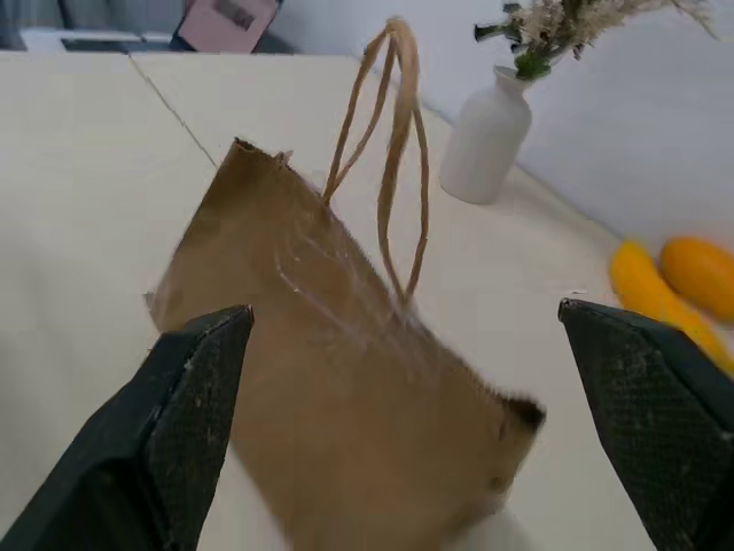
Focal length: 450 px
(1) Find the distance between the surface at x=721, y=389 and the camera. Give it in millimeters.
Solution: 63
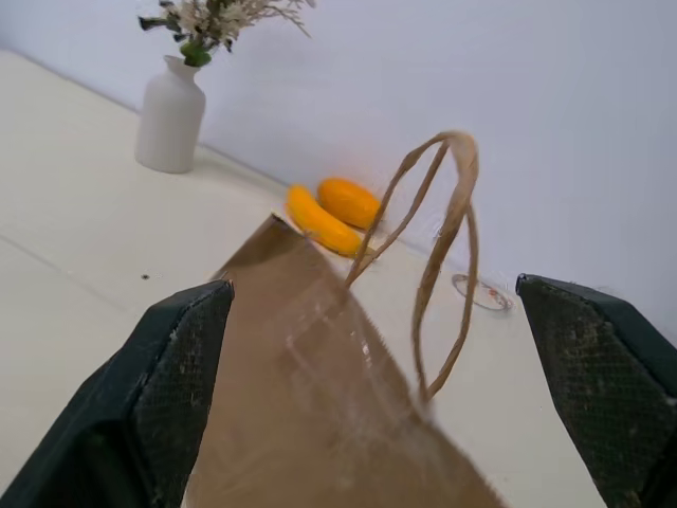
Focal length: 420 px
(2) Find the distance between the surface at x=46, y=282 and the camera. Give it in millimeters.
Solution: 312
